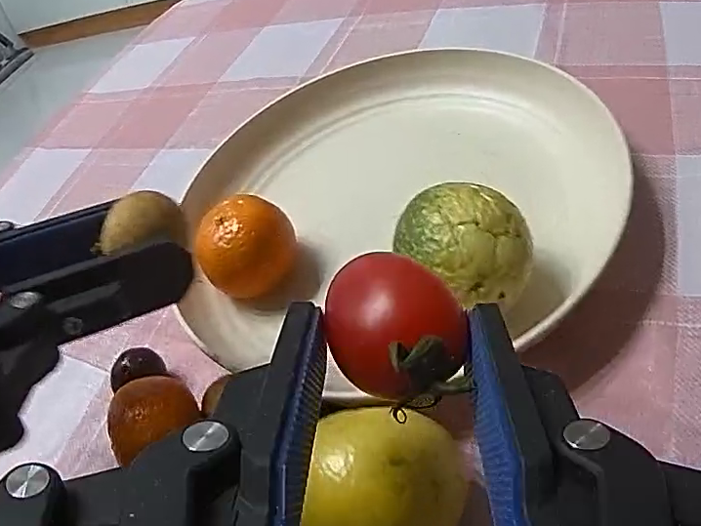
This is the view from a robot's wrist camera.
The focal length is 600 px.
Is the tomato located at (383, 298)'s width bigger than 60 millimeters? Answer yes or no.
=> No.
